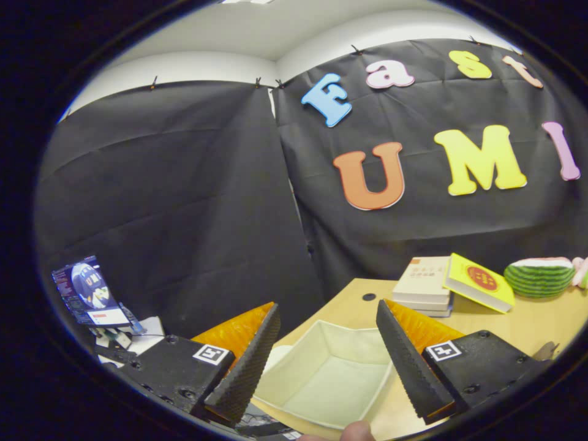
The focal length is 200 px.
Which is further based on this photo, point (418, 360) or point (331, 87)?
point (331, 87)

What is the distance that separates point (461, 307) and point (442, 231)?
1.226 feet

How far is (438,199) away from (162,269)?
1206mm

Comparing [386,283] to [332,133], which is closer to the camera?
[386,283]

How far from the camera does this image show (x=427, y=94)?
1.801ft

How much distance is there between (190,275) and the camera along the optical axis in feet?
2.59

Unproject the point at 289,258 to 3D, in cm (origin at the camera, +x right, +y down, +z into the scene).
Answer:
(-2.7, 22.4, 103.0)

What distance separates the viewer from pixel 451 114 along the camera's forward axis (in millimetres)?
511

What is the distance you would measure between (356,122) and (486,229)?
80.4 cm

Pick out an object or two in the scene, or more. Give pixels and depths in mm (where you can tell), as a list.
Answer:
- watermelon-shaped plush [540,277]
- cream fabric storage box [327,373]: 336 mm
- yellow book [478,282]: 355 mm
- computer monitor [89,294]
- wooden table [533,324]

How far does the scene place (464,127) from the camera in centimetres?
48.9

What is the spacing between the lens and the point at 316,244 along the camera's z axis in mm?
1107

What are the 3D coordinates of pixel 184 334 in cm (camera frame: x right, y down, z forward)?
(-55.9, 59.7, 70.1)

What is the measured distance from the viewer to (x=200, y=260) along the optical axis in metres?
0.82

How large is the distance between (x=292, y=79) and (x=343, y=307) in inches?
59.69

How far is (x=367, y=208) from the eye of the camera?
869mm

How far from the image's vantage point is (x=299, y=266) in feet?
3.45

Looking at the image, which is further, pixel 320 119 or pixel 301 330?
pixel 320 119
